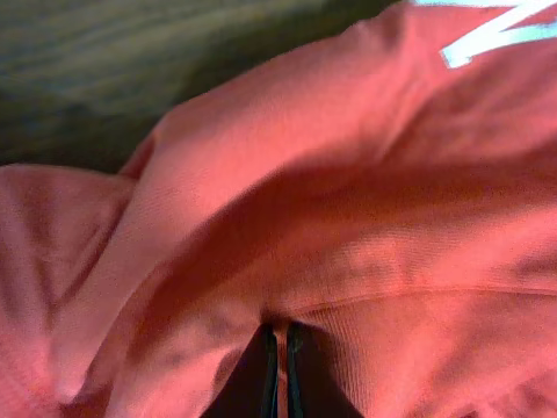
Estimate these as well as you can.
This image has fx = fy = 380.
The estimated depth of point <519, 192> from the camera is 96 millimetres.
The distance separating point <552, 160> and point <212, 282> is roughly 96 millimetres.
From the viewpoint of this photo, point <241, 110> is 96 millimetres away.
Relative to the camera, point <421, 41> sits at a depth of 98 millimetres.
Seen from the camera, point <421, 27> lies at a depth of 97 millimetres.
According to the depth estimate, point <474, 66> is 101 millimetres from the camera.
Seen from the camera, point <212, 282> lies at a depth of 97 millimetres.
